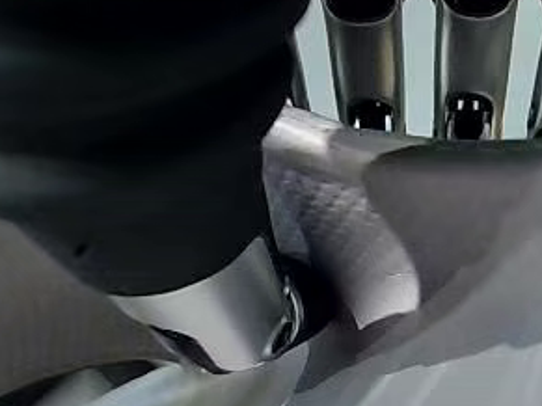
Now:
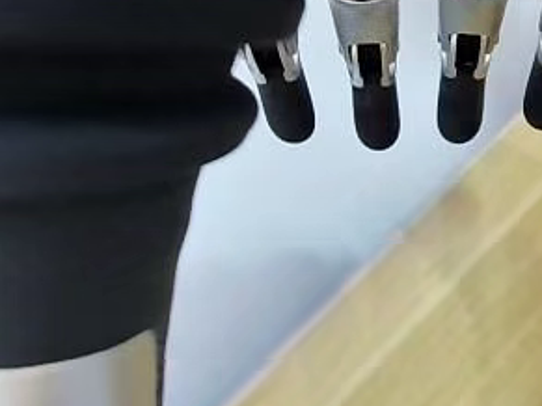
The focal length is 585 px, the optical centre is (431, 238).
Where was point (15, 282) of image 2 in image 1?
on the gripper
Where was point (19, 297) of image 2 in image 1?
on the gripper
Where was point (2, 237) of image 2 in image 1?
on the gripper
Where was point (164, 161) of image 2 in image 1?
on the gripper
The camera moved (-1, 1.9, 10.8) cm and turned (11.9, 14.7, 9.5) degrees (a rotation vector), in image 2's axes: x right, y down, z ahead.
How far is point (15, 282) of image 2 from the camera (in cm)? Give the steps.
Match in image 1: it moves with the camera, so can't triangulate
Depth: about 5.6 cm
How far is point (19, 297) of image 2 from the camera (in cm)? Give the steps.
Match in image 1: it moves with the camera, so can't triangulate
Depth: about 5.6 cm
